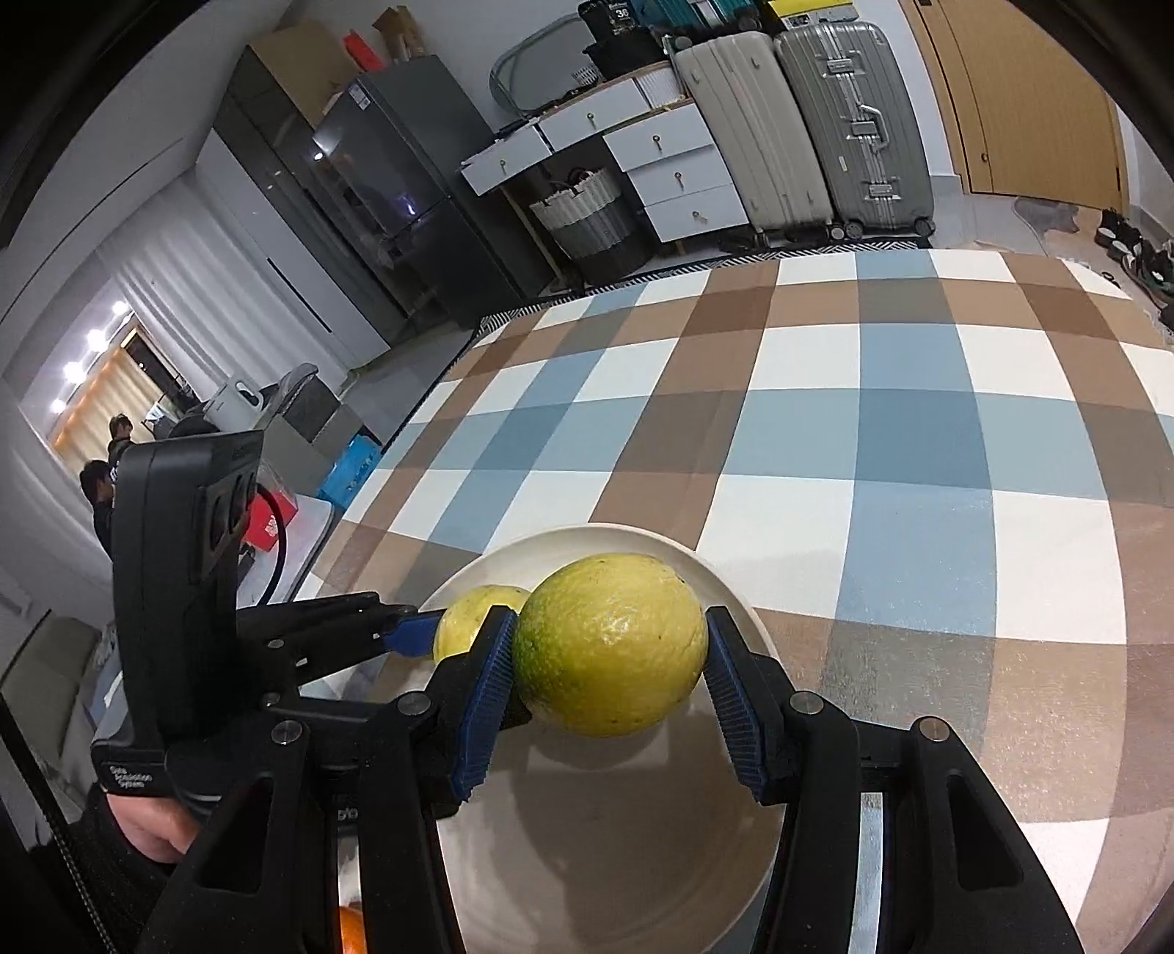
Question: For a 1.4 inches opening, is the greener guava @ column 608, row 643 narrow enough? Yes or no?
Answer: no

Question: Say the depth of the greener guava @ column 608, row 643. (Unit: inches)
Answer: 3.7

